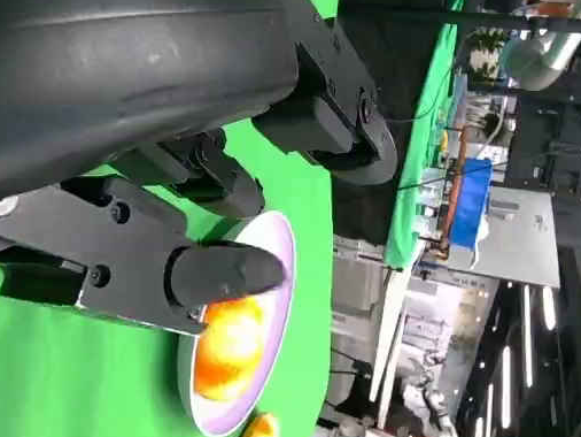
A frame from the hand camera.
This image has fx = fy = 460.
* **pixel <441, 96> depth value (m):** 1.095
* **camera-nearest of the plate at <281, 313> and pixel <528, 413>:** plate at <281, 313>
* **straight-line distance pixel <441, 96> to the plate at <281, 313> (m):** 0.822
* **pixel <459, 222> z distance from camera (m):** 1.203
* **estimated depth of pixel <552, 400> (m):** 4.736
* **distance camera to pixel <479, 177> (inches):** 45.9
